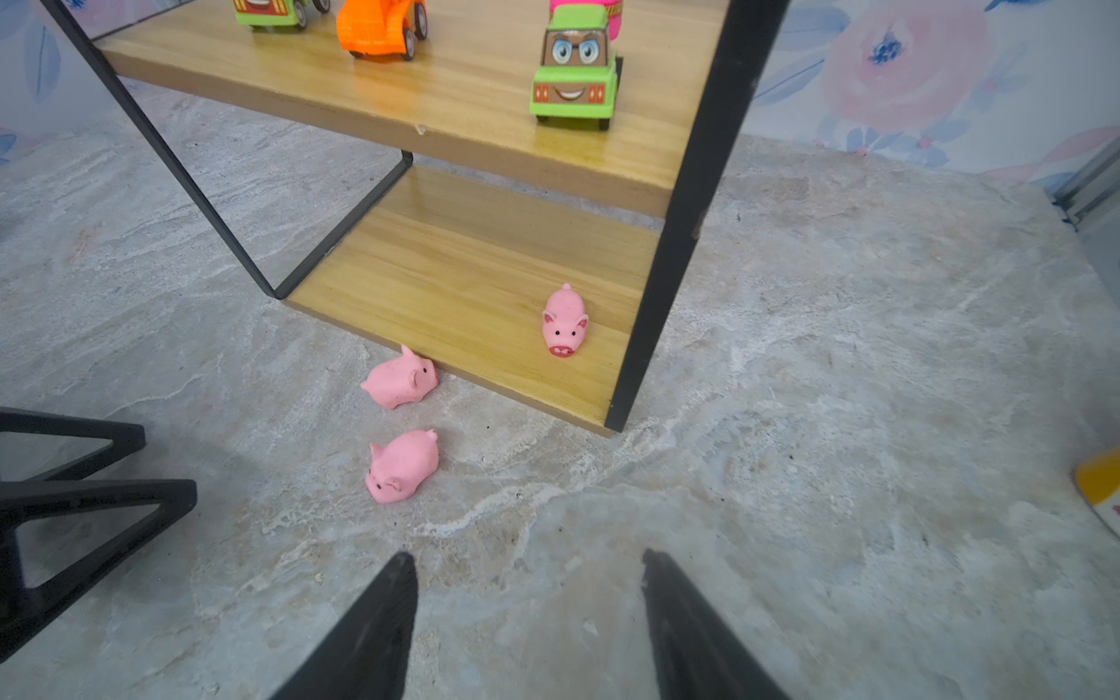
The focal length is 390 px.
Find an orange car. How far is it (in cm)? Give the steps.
Position in the image: (379, 25)
Opposite edges: (337, 30), (427, 30)
Apparent size = 427 - 337 = 90 px
True size ≈ 4.1 cm
Depth = focal length * true size / apparent size = 390 * 4.1 / 90 = 17.8 cm
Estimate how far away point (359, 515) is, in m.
0.241
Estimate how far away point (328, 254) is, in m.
0.348
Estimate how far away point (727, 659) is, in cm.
6.1
